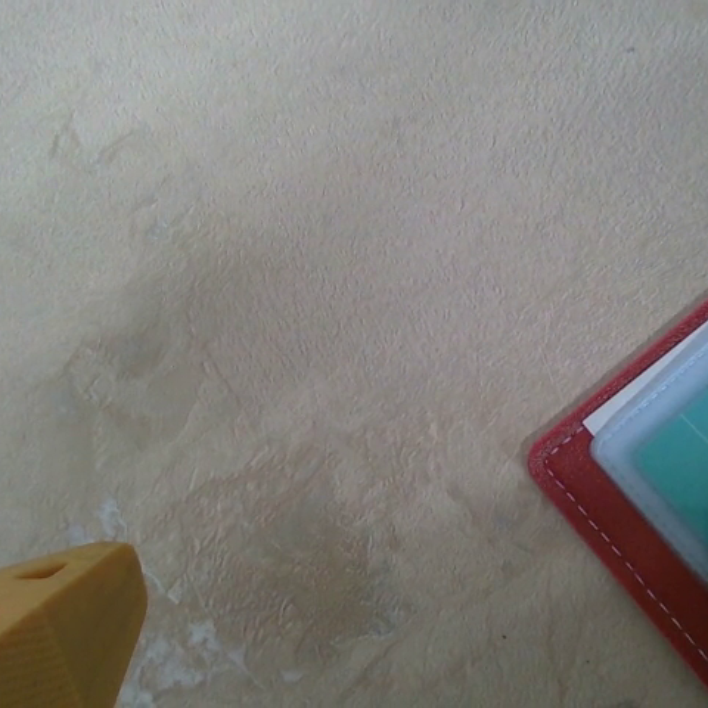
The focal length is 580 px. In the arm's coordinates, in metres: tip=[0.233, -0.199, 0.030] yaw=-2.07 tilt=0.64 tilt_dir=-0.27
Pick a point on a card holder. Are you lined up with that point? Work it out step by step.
Card holder: pixel (645, 553)
Spot straight below the gripper: (436, 543)
Offset right in the picture ≈ 0.038 m
Offset up in the picture ≈ -0.001 m
Picture right, in the arm's axes = (cos(yaw), sin(yaw)) = (cos(-2.07), sin(-2.07)) = (-0.479, -0.878)
Picture up, in the arm's axes = (-sin(yaw), cos(yaw)) = (0.878, -0.479)
Move = offset right × picture right + offset up × picture up = 0.038 × (-0.479, -0.878) + (-0.001) × (0.878, -0.479) = (-0.019, -0.033) m
New position = tip + move = (0.233, -0.199) + (-0.019, -0.033) = (0.214, -0.232) m
Length of the move = √((-0.019)² + (-0.033)²) = 0.038 m
Lined up (within 0.02 m)? 0.038 ≥ 0.02, so no
